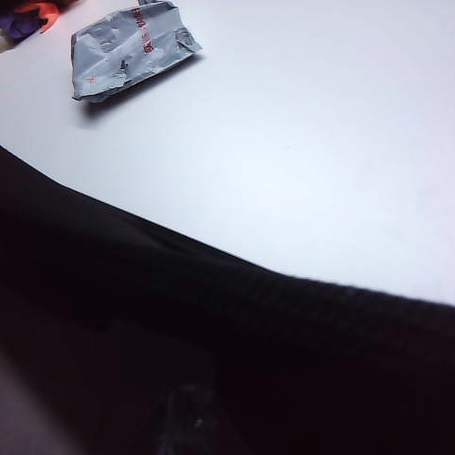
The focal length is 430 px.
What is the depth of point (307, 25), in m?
0.590
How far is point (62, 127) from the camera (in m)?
0.738
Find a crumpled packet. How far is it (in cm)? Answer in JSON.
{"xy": [131, 48], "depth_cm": 71.0}
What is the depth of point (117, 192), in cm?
54.7
